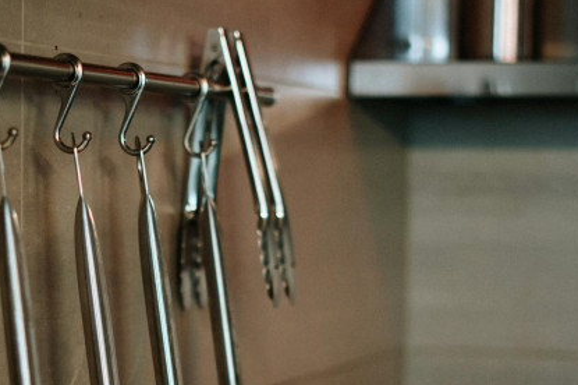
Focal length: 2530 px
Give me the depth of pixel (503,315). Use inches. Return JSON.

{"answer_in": 103.9}

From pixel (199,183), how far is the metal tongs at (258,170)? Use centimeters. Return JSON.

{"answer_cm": 4.9}

